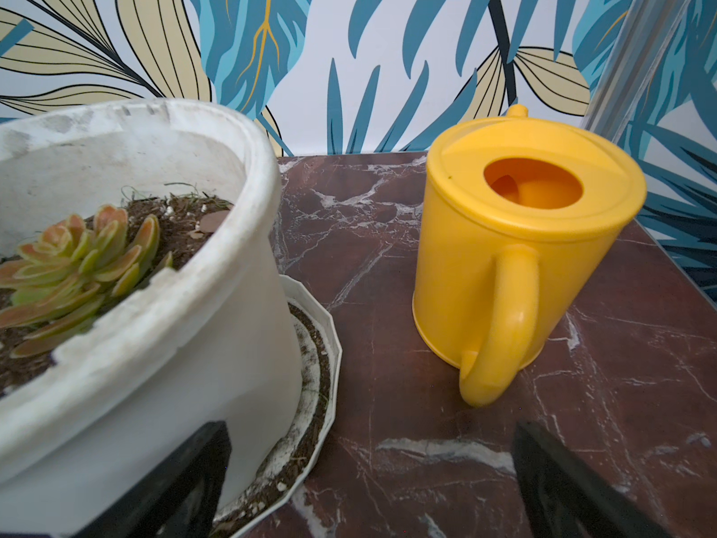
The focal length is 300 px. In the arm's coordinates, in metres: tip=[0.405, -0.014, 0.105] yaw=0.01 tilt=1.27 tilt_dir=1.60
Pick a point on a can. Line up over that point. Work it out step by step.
Can: pixel (523, 252)
Spot straight below the gripper: (376, 503)
Gap right in the image ~ 0.062 m
Gap up in the image ~ 0.058 m
Image right, in the arm's axes = (cos(yaw), sin(yaw)) = (cos(0.01), sin(0.01)) = (1.000, 0.010)
Image up, in the arm's axes = (-sin(yaw), cos(yaw)) = (-0.010, 1.000)
Move = gap right * image right + gap up * image up = 0.062 * (1.000, 0.010) + 0.058 * (-0.010, 1.000) = (0.061, 0.059) m
New position = tip + move = (0.405, -0.014) + (0.061, 0.059) = (0.466, 0.045) m
Length of the move = sqrt(0.061**2 + 0.059**2) = 0.085 m
Lined up already (within 0.02 m)? 0.085 >= 0.02, so no
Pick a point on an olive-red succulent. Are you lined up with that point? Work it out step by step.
Olive-red succulent: pixel (71, 269)
Spot straight below the gripper: (376, 503)
Gap right in the image ~ -0.110 m
Gap up in the image ~ 0.044 m
Image right, in the arm's axes = (cos(yaw), sin(yaw)) = (cos(0.01), sin(0.01)) = (1.000, 0.010)
Image up, in the arm's axes = (-sin(yaw), cos(yaw)) = (-0.010, 1.000)
Move = gap right * image right + gap up * image up = -0.110 * (1.000, 0.010) + 0.044 * (-0.010, 1.000) = (-0.110, 0.043) m
New position = tip + move = (0.405, -0.014) + (-0.110, 0.043) = (0.295, 0.029) m
Length of the move = sqrt((-0.110)**2 + 0.043**2) = 0.118 m
Lined up (within 0.02 m)? 0.118 >= 0.02, so no
